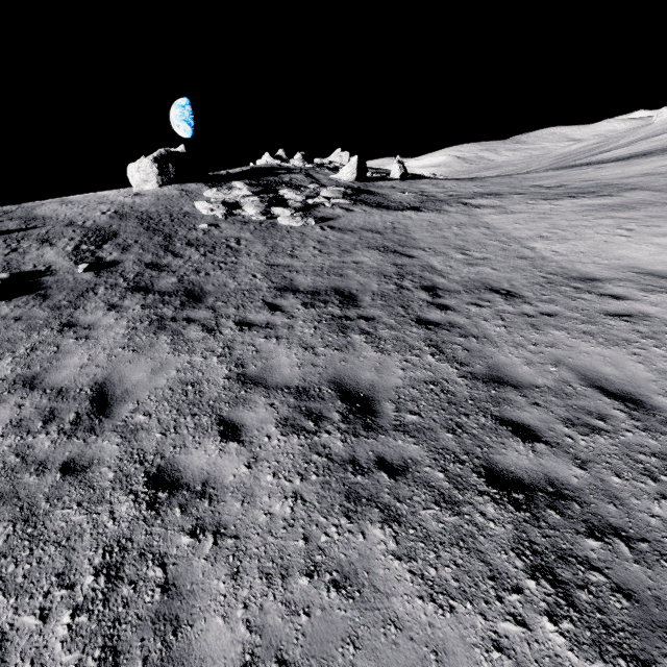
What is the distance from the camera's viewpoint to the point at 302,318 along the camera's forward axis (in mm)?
7906

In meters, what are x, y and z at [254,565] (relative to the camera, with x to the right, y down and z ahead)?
(-0.77, 2.27, 3.27)

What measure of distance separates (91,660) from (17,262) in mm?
13196

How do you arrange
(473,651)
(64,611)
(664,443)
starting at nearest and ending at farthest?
(473,651), (64,611), (664,443)

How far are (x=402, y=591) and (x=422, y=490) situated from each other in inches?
43.5

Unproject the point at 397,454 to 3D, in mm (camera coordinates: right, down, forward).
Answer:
(845, 1601, 4398)

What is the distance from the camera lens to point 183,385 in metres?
5.86

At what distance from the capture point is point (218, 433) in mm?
4836

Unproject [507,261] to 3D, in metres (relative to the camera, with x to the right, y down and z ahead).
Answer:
(5.65, -2.36, 10.87)

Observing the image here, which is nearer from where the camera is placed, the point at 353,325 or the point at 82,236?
the point at 353,325

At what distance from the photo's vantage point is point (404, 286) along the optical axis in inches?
376

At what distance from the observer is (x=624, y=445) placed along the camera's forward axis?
14.5ft

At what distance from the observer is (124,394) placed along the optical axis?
224 inches

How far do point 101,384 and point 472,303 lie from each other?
821 cm

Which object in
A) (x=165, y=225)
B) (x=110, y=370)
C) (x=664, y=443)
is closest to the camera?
(x=664, y=443)

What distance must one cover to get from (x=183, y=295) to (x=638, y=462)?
32.1 feet

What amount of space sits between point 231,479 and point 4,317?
26.7 feet

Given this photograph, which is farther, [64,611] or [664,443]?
[664,443]

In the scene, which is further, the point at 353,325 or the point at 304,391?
the point at 353,325

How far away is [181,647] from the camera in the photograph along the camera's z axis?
2750mm

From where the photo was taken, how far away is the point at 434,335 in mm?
7117

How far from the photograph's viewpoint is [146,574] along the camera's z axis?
3.24 m

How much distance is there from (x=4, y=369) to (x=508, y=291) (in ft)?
37.4
